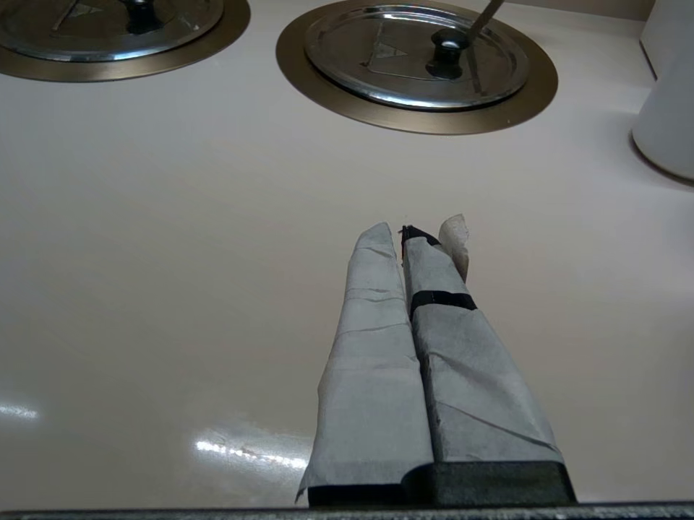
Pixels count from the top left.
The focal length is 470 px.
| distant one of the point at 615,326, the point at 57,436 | point at 615,326 |
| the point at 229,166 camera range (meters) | 0.351 |
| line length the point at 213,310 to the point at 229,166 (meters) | 0.125 |
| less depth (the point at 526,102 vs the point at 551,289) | point at 551,289 |
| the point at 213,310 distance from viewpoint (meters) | 0.276 |
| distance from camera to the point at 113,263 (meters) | 0.291 |
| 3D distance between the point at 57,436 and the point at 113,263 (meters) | 0.105 |
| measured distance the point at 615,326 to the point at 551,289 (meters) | 0.044 |
